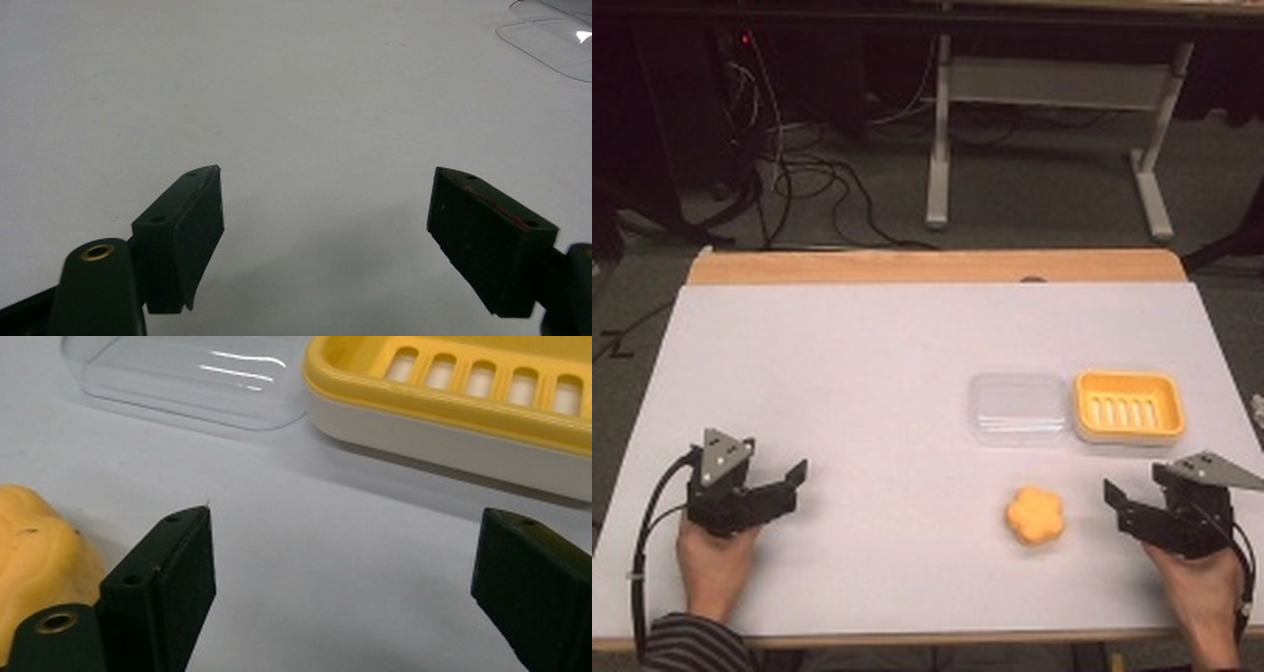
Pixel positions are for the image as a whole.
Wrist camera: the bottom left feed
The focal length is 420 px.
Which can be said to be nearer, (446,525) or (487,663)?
(487,663)

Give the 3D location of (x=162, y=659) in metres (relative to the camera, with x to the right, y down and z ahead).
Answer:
(-0.022, 0.026, 0.071)

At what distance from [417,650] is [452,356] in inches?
5.33

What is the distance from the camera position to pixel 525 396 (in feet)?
0.57

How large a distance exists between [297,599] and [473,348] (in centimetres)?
14.1

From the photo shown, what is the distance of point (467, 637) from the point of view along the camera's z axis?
4.93 inches

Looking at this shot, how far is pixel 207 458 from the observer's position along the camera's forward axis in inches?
7.18

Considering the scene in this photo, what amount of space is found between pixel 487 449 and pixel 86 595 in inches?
5.45

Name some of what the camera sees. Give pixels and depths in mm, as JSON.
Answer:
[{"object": "dish", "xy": [498, 423], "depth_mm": 132}]

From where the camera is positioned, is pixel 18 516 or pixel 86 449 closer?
pixel 18 516

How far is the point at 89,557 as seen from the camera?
0.14m

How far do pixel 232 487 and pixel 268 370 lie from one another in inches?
2.98

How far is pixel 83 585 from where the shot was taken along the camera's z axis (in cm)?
13.1

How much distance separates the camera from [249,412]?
197 millimetres

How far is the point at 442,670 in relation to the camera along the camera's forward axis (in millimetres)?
120

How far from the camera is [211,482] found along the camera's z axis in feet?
0.57

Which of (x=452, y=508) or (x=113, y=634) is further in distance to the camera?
(x=452, y=508)

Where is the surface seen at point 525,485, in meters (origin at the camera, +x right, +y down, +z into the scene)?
(0.086, -0.007, 0.155)
